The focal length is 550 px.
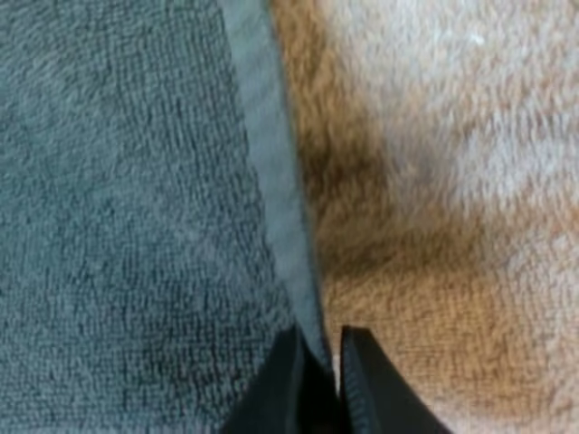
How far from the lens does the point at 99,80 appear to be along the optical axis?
0.147 m

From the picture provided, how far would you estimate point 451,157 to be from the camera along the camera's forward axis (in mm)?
143

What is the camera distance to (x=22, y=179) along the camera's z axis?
0.153 meters

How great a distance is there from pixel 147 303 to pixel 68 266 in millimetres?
26

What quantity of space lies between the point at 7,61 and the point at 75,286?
63 millimetres

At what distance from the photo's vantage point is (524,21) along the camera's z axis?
0.438ft

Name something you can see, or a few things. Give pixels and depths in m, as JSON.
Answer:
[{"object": "white mat", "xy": [452, 181], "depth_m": 0.144}]

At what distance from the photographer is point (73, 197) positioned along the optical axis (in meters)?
0.152

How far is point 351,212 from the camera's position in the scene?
152 millimetres

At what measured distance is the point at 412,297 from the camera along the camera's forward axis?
0.498 feet

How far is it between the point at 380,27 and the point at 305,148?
3.6cm

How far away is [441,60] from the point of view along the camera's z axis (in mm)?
140

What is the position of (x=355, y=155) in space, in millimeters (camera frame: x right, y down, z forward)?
(16, -19, 149)

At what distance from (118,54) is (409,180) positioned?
0.083 m

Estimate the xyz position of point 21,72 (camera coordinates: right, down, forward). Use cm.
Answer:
(-7.4, -4.1, 14.9)
